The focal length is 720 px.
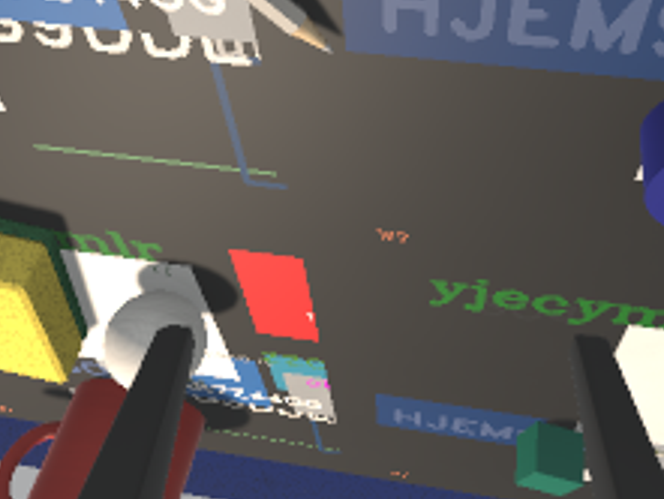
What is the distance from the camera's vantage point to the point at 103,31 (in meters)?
0.198

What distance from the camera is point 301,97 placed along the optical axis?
20.4cm

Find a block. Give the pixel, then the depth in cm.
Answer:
[551, 458], 36.4 cm

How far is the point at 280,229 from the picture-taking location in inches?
10.54

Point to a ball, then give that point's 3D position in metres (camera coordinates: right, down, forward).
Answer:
[139, 329], at (-0.077, 0.030, 0.303)

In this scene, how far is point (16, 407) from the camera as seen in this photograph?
0.532 meters
